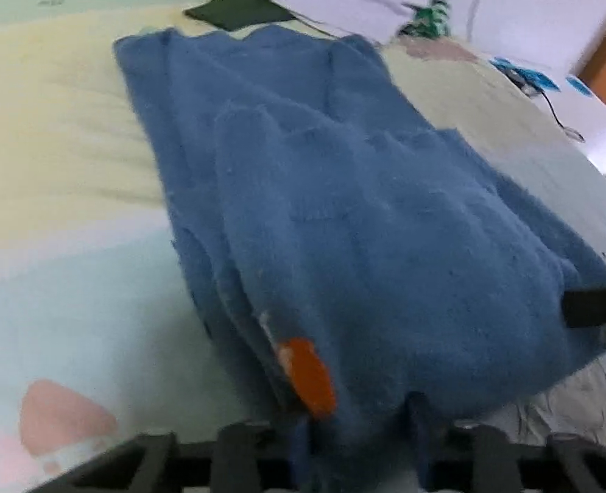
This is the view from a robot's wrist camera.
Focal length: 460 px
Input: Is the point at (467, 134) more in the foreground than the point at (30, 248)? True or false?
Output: False
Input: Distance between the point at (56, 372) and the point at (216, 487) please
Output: 13.8 centimeters
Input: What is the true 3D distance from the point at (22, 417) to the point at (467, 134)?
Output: 39.2 centimeters
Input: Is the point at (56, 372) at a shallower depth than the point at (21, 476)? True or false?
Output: False
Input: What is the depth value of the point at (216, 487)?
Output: 7.2 centimeters
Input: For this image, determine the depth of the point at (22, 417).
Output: 15.6 centimeters
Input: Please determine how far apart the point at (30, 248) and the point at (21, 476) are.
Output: 11.5 centimeters
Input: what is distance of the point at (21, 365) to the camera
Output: 17.0 centimeters
